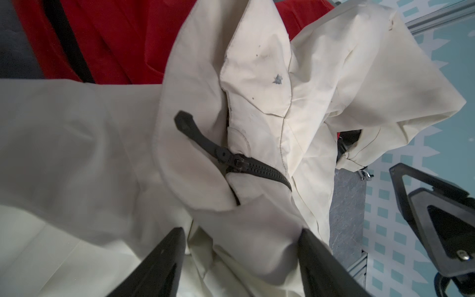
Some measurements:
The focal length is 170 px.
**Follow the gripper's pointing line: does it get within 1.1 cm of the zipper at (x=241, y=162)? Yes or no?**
no

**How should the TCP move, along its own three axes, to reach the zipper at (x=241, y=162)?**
right: 0.1 cm; up: 2.7 cm; forward: 3.3 cm

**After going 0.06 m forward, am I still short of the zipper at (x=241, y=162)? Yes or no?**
no

